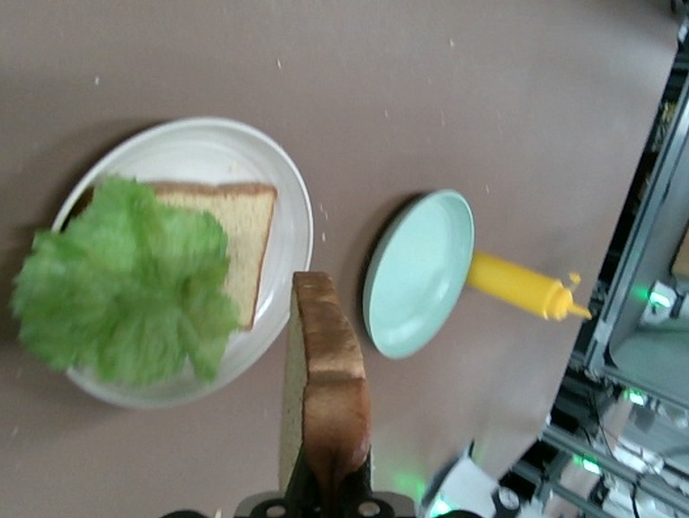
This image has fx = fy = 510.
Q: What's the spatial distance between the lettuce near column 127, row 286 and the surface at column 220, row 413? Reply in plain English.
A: Just about 189 mm.
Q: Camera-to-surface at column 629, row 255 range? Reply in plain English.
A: 2014 mm or so.
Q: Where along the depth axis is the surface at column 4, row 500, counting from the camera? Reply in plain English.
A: Close to 322 mm.
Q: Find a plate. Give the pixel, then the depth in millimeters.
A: column 284, row 227, 411 mm
